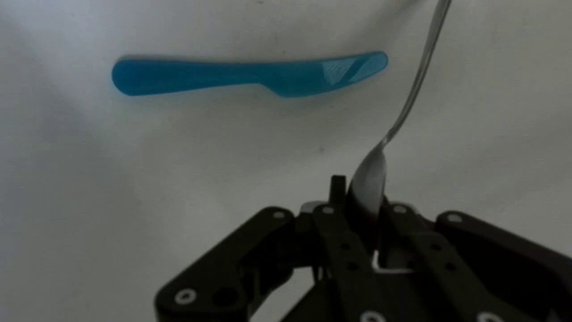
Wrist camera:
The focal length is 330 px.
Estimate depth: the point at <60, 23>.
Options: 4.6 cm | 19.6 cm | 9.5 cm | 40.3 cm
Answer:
19.6 cm
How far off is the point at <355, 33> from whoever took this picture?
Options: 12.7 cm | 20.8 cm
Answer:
20.8 cm
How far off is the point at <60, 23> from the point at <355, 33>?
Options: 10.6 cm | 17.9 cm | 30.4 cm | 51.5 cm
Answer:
17.9 cm
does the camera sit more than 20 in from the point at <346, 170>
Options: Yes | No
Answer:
No
